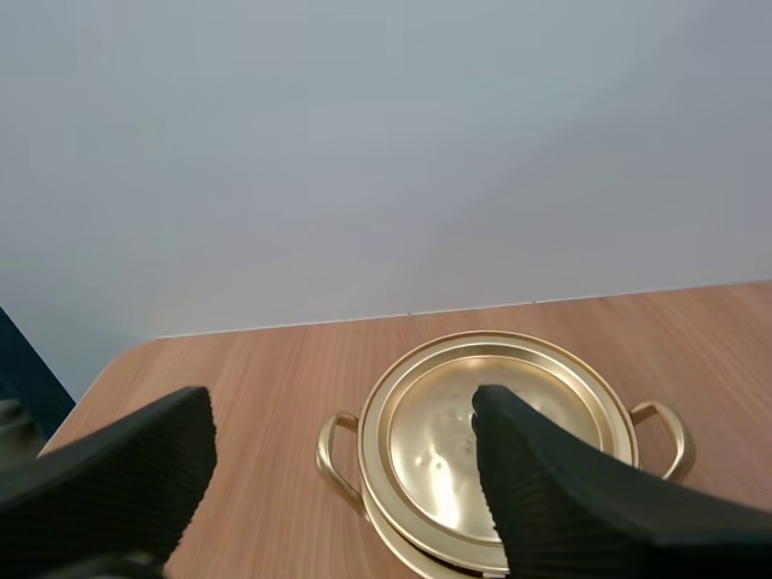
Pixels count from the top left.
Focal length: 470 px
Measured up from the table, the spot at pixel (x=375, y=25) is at 29.0 cm.
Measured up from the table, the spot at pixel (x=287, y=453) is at 0.0 cm.
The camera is 31.3 cm above the table.
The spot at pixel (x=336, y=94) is 24.2 cm above the table.
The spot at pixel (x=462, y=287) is 2.9 cm above the table.
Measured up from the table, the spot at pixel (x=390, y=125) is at 21.1 cm.
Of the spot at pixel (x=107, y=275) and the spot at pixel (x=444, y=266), the spot at pixel (x=444, y=266) is lower.
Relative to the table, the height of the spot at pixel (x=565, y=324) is 0.0 cm.
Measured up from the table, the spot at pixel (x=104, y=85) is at 27.5 cm.
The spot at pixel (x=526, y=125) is 19.6 cm above the table.
